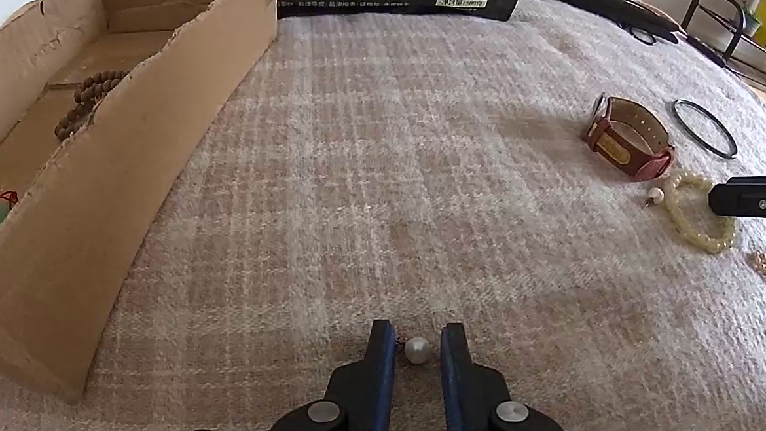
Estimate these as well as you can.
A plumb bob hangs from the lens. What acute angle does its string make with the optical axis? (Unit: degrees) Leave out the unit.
40
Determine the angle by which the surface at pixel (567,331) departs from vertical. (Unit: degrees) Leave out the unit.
90
